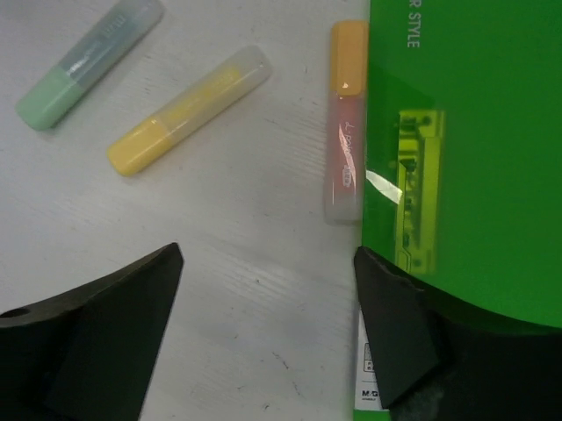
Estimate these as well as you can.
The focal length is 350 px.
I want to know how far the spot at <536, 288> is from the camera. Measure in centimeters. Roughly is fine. About 20 cm
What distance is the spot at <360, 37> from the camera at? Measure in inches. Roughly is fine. About 8 in
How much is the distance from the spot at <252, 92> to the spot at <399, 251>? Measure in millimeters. About 137 mm
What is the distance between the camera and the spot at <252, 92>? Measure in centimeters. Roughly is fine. About 22 cm
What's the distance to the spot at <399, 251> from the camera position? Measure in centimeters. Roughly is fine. About 21 cm
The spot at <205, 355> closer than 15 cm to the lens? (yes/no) No
